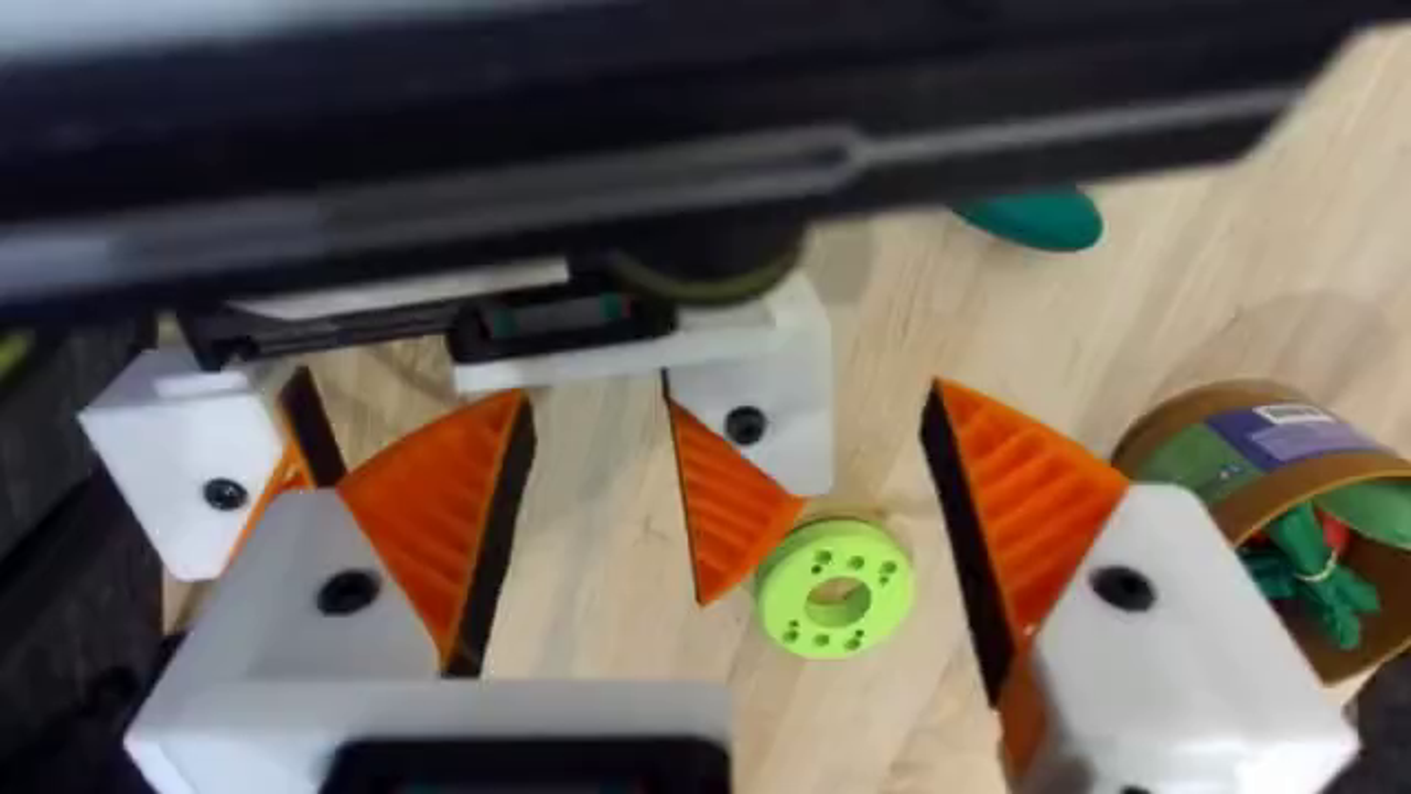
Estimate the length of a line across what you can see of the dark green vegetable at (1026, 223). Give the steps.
Real size ~ 5.2 cm
Opposite edges: (982, 229), (1100, 215)
Apparent size = sqrt((1100 - 982)**2 + (229 - 215)**2) = 119 px
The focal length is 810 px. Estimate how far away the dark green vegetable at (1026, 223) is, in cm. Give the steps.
Distance = focal length * real size / apparent size = 810 * 5.2 / 119 = 35.4 cm
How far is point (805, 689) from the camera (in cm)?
50.8
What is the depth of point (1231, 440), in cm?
39.1
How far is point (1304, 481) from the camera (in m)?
0.351
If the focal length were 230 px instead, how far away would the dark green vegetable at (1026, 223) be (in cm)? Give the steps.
Distance = focal length * real size / apparent size = 230 * 5.2 / 119 = 10.1 cm
